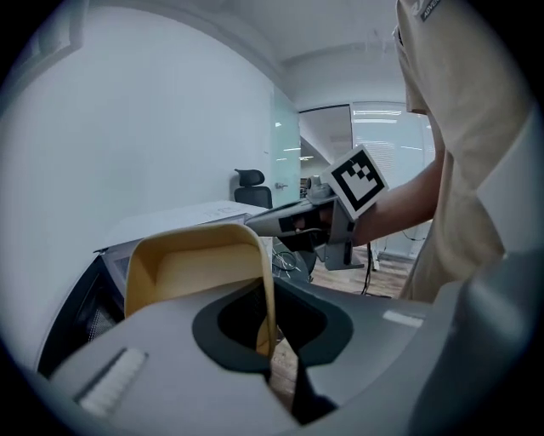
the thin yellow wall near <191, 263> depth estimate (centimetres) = 13.4
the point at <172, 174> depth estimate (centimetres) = 67.8
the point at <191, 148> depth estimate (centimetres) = 74.8
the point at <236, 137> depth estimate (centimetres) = 104.8
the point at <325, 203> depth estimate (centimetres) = 14.1
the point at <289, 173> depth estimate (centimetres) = 191.1
